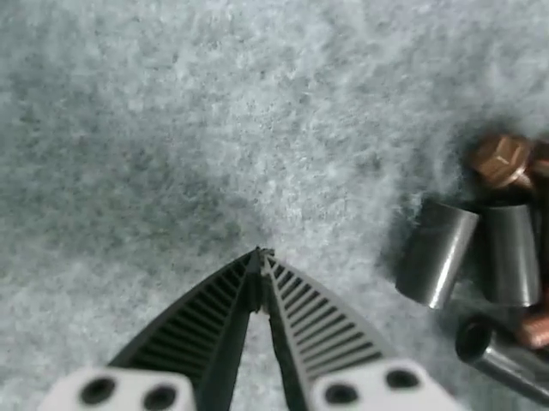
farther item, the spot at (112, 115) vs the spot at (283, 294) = the spot at (112, 115)
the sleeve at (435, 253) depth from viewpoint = 0.126 m
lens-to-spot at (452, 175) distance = 0.133 m
